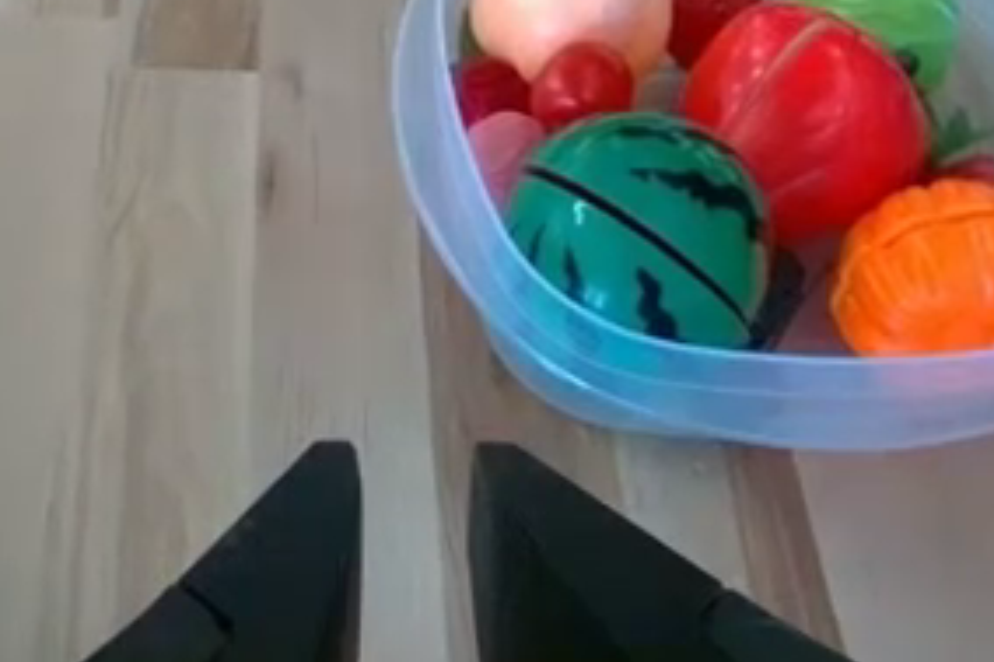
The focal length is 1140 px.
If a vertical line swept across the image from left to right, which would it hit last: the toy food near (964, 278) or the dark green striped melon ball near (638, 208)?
the toy food

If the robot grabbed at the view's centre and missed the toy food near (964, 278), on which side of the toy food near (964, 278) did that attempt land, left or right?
left

